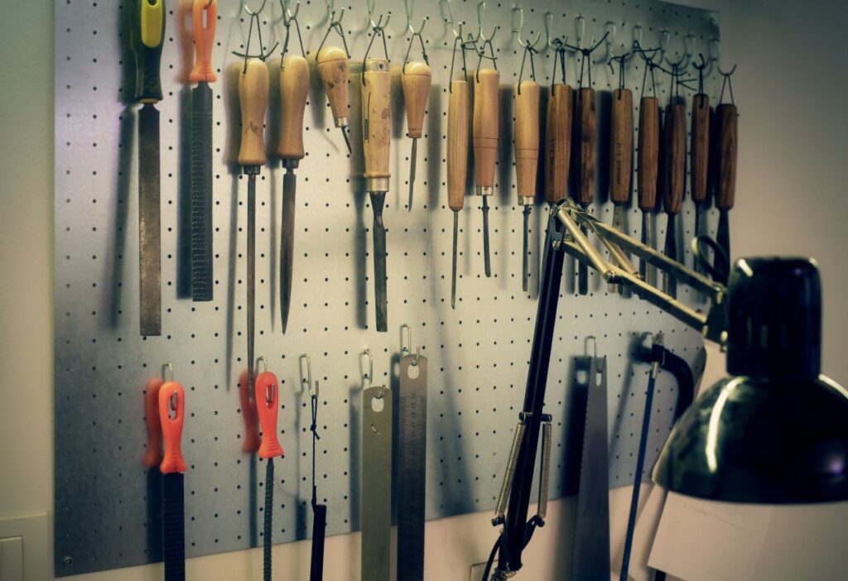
The estimated depth of the orange rubber grip at [172, 426] from the camera is 1.39 meters.
Seen from the camera, the light wood handle at [458, 145] lies at a depth of 1.53 meters.
The picture puts the long thin blade at [148, 222] at a depth of 1.39 meters.
The distance between the lens and the wooden chisel handle at [376, 124] is 1.46 meters.
